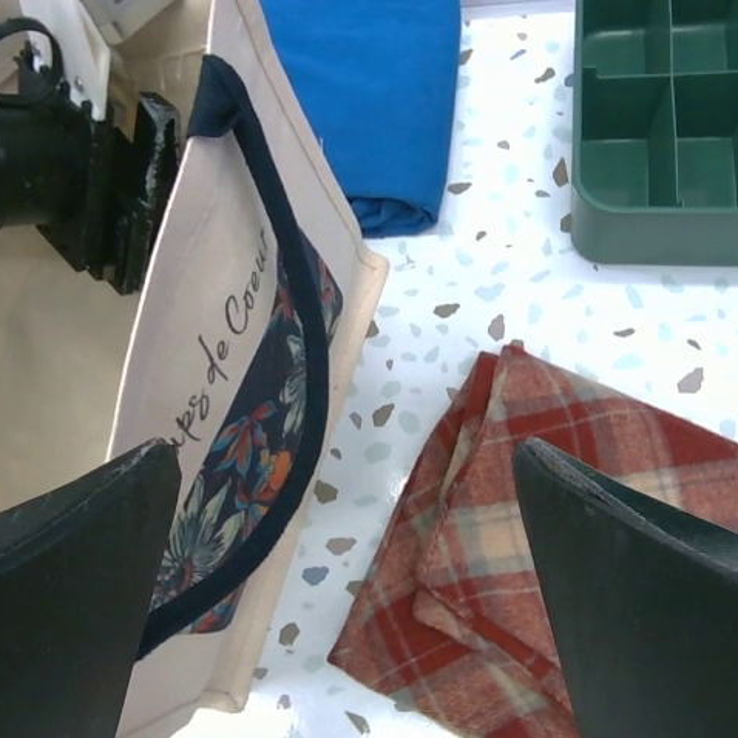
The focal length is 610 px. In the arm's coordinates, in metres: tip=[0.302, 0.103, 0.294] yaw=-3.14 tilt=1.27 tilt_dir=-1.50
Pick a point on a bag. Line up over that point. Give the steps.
Bag: pixel (2, 371)
Going straight down, the gripper lands at: (433, 555)
Offset right in the picture ≈ -0.224 m
Offset up in the picture ≈ 0.092 m
Picture right, in the arm's axes = (cos(yaw), sin(yaw)) = (cos(-3.14), sin(-3.14)) = (-1.000, -0.002)
Picture up, in the arm's axes = (-sin(yaw), cos(yaw)) = (0.002, -1.000)
Move = offset right * picture right + offset up * picture up = -0.224 * (-1.000, -0.002) + 0.092 * (0.002, -1.000) = (0.224, -0.092) m
New position = tip + move = (0.302, 0.103) + (0.224, -0.092) = (0.526, 0.011) m
Length of the move = sqrt(0.224^2 + (-0.092)^2) = 0.242 m
Lined up already (within 0.02 m)? 0.242 >= 0.02, so no
